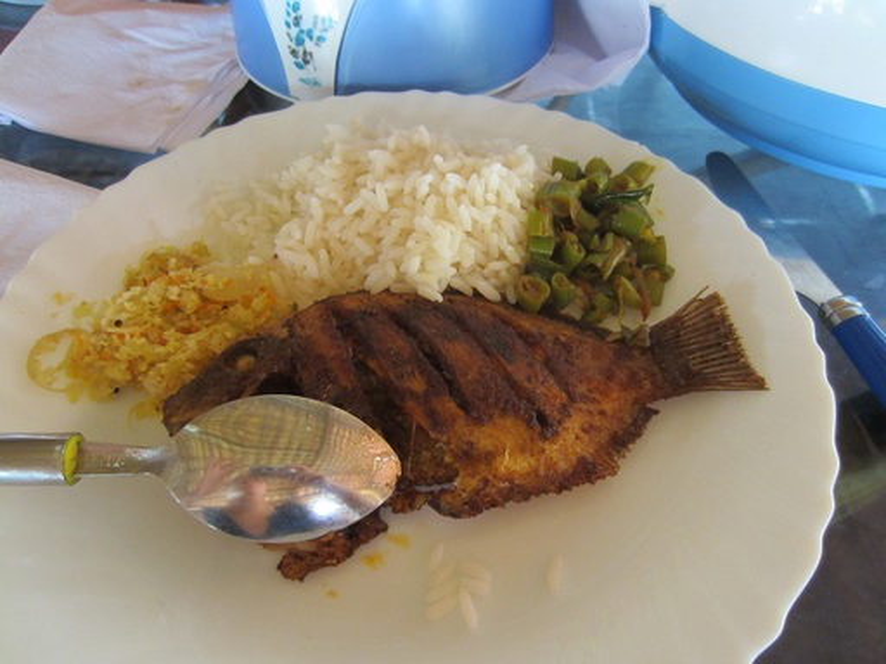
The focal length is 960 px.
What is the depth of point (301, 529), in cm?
24.9
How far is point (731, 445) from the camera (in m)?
0.27
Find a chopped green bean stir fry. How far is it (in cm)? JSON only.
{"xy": [594, 242], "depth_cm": 31.5}
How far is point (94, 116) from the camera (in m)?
0.37
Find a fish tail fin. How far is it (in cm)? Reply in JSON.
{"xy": [703, 350], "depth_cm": 28.2}
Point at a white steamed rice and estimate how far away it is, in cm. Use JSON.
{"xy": [385, 215], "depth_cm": 32.1}
